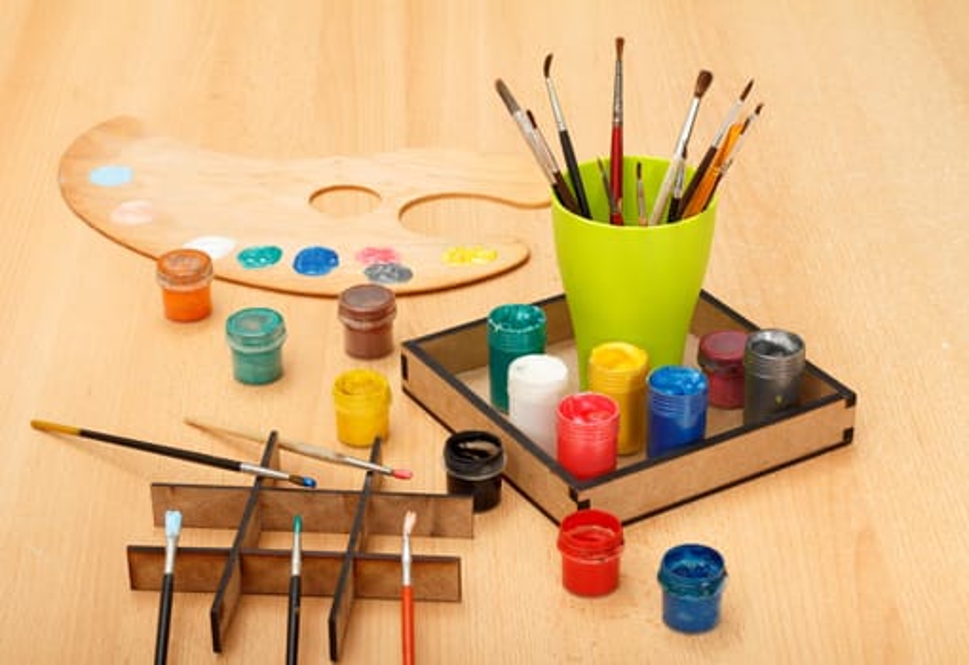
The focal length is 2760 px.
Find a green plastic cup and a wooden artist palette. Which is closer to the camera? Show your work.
Green plastic cup: pixel (631, 268), depth ≈ 151.6 cm
Wooden artist palette: pixel (289, 213), depth ≈ 178.0 cm
Compare the depths: 151.6 < 178.0
Answer: green plastic cup
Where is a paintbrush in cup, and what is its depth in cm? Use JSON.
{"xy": [618, 132], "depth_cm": 155.6}
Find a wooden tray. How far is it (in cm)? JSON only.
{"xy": [637, 475], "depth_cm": 146.0}
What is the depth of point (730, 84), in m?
1.970
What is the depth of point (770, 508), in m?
1.484
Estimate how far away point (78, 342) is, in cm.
164.7
